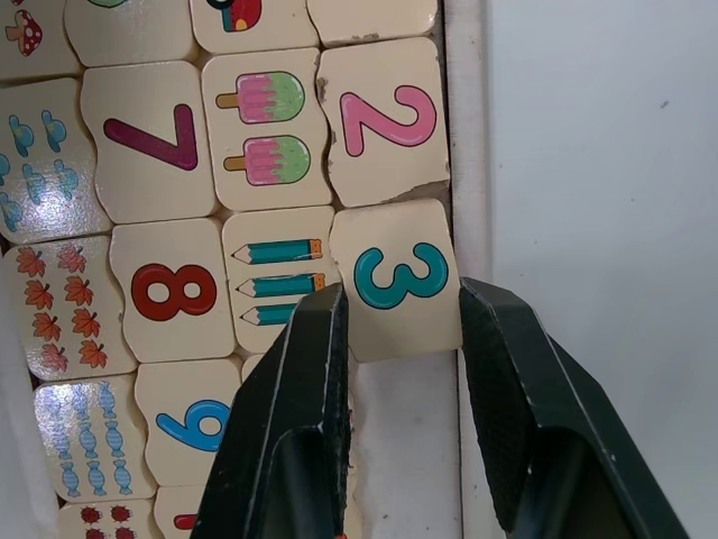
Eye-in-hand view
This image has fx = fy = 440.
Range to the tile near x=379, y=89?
3.9 inches

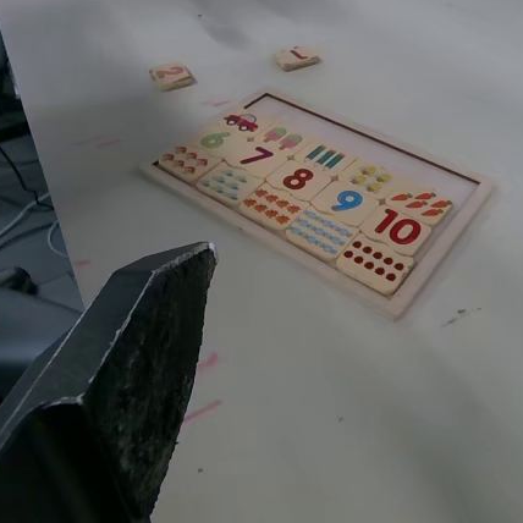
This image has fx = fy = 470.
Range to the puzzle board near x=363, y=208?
11.1 inches

